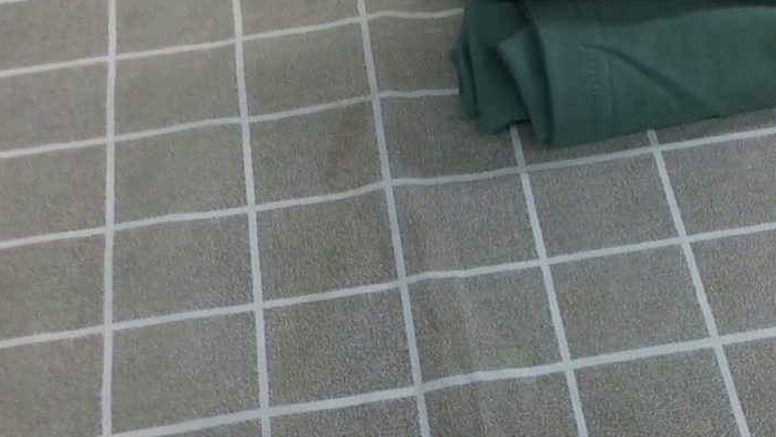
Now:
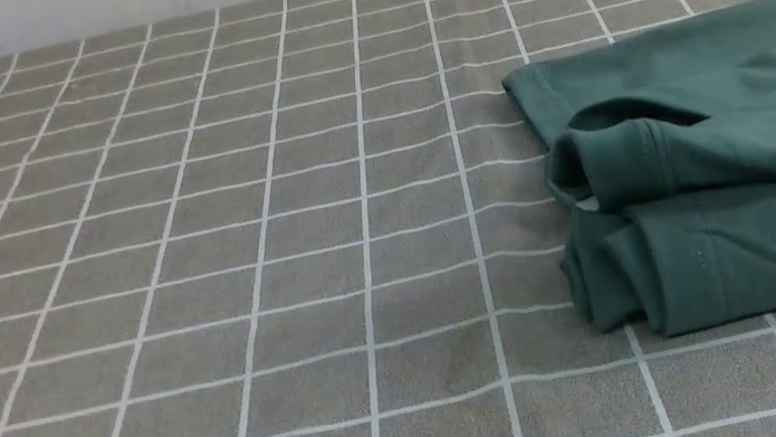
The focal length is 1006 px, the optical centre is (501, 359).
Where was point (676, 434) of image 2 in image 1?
[549, 261]
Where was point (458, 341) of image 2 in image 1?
[339, 125]
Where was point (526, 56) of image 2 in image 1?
out of view
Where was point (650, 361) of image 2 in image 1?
[532, 174]
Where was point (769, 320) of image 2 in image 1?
[651, 137]
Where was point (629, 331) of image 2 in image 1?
[514, 134]
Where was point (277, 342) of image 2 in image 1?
[139, 98]
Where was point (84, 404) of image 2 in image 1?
out of view
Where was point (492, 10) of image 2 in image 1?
out of view
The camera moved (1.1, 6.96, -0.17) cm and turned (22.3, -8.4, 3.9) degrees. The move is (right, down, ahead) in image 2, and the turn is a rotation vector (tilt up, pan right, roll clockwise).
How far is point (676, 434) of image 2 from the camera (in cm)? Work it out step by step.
Match in image 1: (549, 261)
Lens distortion: small
Corrected for the turn = (549, 261) rotated by (-22.3, 8.4, -3.9) degrees = (712, 655)
Parallax in y = 655 - 434 = 221 px
Pixels from centre = 655 - 359 = 296 px
Depth = (focal length * move down - pixels from centre * move ahead) / parallax = (1006 * 6.96 - 296 * (-0.17)) / 221 = (7001.76 - (-50.32)) / 221 = 7052.08 / 221 = 31.9 cm
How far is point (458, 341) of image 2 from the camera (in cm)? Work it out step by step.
Match in image 1: (339, 125)
Lens distortion: small
Corrected for the turn = (339, 125) rotated by (-22.3, 8.4, -3.9) degrees = (489, 529)
Parallax in y = 529 - 341 = 188 px
Pixels from centre = 529 - 359 = 170 px
Depth = (focal length * move down - pixels from centre * move ahead) / parallax = (1006 * 6.96 - 170 * (-0.17)) / 188 = (7001.76 - (-28.9)) / 188 = 7030.66 / 188 = 37.4 cm
